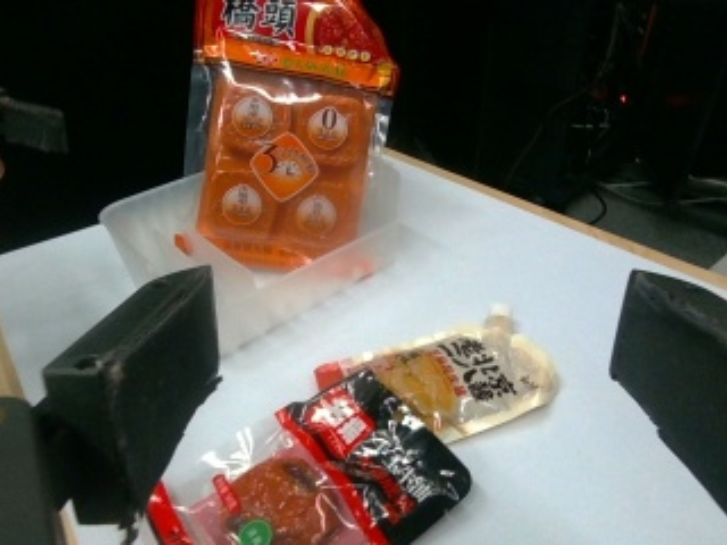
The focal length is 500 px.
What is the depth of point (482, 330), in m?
0.39
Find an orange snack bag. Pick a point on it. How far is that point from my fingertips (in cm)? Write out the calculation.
Where the fingertips would meet: at (403, 300), depth ≈ 11.2 cm
Orange snack bag: at (294, 55), depth ≈ 44.5 cm
Forward = object depth - fingertip depth = 44.5 - 11.2 = 33.3 cm
Right of the fingertips ≈ -7.2 cm
Down from the fingertips ≈ -20.2 cm
Straight-line distance = √(forward² + right² + down²) = √(33.3² + (-7.2)² + (-20.2)²) = 39.6 cm
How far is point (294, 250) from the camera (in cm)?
46.5
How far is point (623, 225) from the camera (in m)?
1.72
